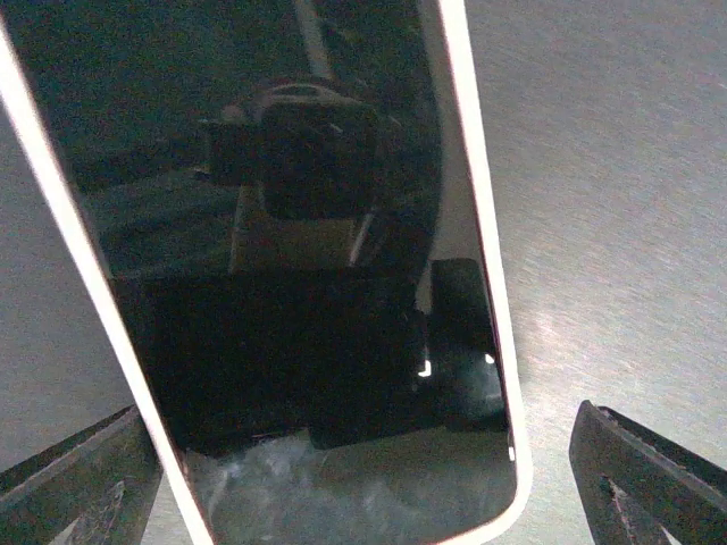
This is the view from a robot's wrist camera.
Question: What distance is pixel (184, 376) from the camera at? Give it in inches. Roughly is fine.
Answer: Around 4 inches.

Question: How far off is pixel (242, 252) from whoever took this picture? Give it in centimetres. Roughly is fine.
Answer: It's 9 centimetres away.

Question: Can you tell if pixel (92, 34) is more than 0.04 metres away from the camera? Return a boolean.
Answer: true

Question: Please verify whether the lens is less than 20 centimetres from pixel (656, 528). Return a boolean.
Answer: true

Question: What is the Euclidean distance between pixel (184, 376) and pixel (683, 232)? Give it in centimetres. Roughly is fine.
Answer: roughly 12 centimetres

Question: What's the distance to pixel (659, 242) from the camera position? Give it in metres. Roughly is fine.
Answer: I'd estimate 0.11 metres.

